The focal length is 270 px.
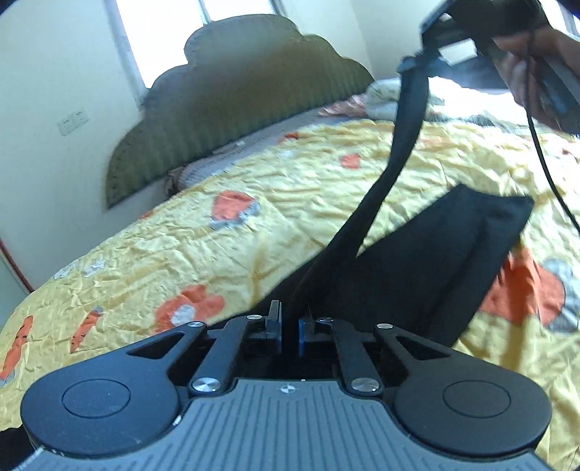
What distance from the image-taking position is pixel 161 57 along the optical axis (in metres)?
1.165

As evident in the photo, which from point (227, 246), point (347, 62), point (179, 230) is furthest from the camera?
point (347, 62)

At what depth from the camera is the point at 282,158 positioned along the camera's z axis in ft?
2.299

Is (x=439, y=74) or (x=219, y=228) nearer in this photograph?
(x=439, y=74)

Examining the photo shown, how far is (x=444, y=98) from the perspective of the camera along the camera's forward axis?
0.728 meters

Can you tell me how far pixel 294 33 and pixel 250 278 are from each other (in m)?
1.847

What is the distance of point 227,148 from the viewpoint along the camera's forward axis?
1.367 meters

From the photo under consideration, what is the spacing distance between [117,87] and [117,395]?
5.256 feet

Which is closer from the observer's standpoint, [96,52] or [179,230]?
[179,230]

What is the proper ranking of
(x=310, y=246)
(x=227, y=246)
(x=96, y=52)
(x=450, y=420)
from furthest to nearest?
1. (x=96, y=52)
2. (x=227, y=246)
3. (x=310, y=246)
4. (x=450, y=420)

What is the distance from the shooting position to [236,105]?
142.2cm

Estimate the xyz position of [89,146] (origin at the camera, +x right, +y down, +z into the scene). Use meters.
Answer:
(-1.044, -0.509, 1.084)

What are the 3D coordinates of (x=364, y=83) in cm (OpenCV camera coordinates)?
(63.3, -129.7, 186.3)

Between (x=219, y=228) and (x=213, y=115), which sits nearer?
(x=219, y=228)

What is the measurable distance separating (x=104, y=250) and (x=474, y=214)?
2.522 feet

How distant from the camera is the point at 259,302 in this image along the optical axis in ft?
0.877

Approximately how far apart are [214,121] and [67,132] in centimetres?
85.8

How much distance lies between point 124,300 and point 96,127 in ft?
4.129

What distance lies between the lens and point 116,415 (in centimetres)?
4.4

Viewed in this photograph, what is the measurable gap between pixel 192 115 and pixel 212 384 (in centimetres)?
153.1

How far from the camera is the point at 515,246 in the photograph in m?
0.200

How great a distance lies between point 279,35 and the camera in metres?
1.386

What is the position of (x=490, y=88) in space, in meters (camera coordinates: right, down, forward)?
(0.201, -0.152, 0.175)
